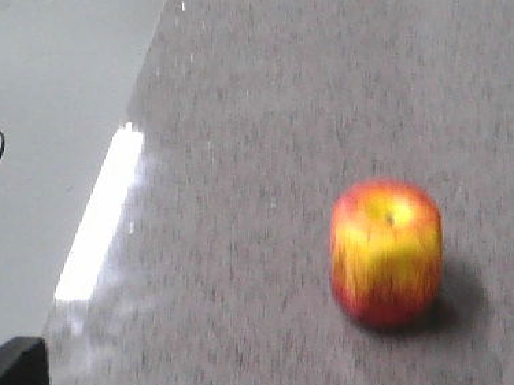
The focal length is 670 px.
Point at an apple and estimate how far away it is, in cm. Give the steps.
Location: (387, 237)
Edges: (386, 180), (386, 328)
Size in the image = 328 − 180 = 148 px
Real size ≈ 8.5 cm
Depth = focal length × real size / size in the image = 670 × 8.5 / 148 = 38.5 cm
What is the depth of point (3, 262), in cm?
158.9
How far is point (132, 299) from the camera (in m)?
0.410
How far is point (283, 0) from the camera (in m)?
0.693
